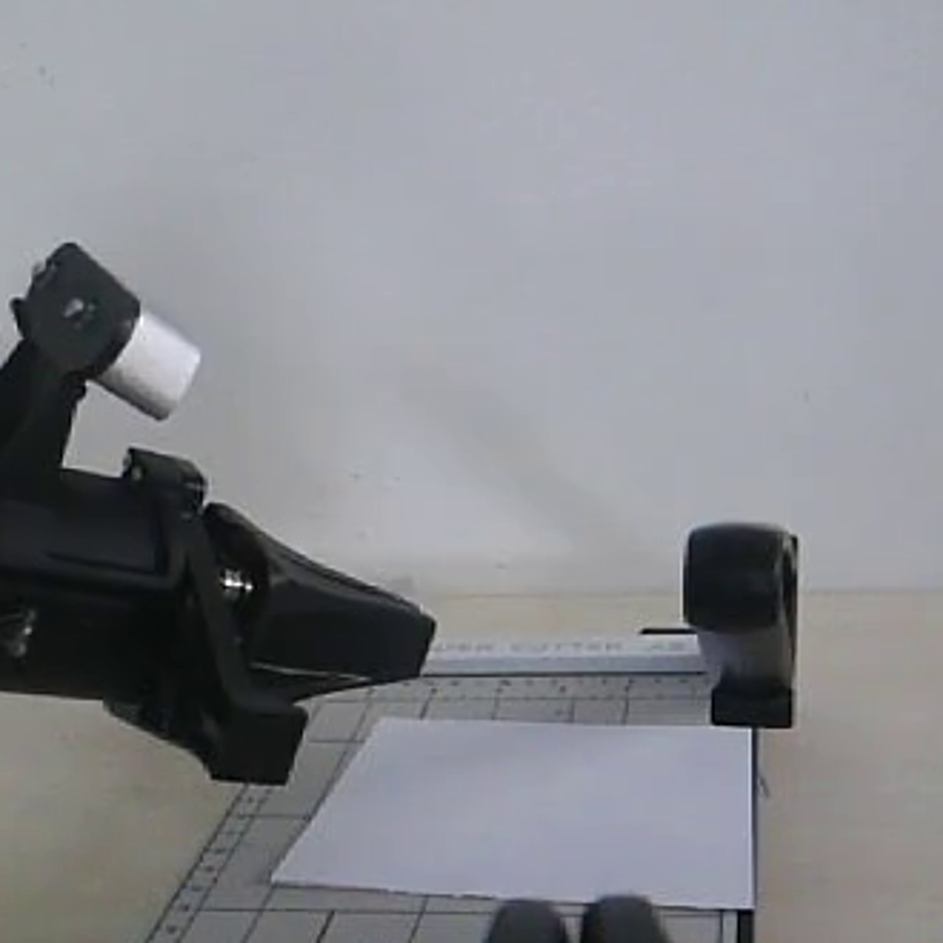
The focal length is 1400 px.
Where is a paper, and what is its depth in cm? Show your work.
Location: (447, 810)
Edge pixels: (320, 806), (751, 818)
Span in pixels = √((751 - 320)² + (818 - 806)²) = 431 px
Actual span ≈ 14.5 cm
Depth = focal length · actual span / span in pixels = 1400 · 14.5 / 431 = 47.1 cm
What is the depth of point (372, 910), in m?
0.423
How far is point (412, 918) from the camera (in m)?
0.417
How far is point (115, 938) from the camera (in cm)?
48.2
